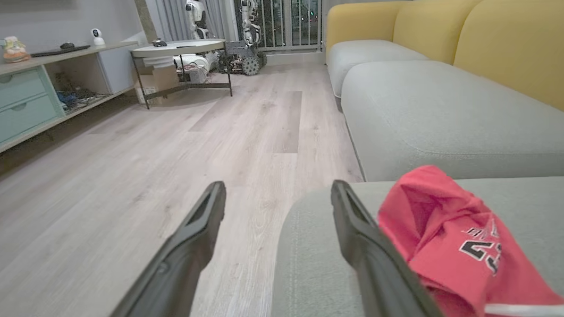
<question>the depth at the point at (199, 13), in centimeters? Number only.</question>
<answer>312.8</answer>
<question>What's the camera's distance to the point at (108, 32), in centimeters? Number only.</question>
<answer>241.0</answer>
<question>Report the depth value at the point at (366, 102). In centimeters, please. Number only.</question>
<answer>105.1</answer>
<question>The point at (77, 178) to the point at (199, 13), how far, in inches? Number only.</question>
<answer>102.4</answer>
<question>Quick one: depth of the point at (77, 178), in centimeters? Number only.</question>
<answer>130.9</answer>
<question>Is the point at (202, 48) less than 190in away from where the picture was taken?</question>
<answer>Yes</answer>
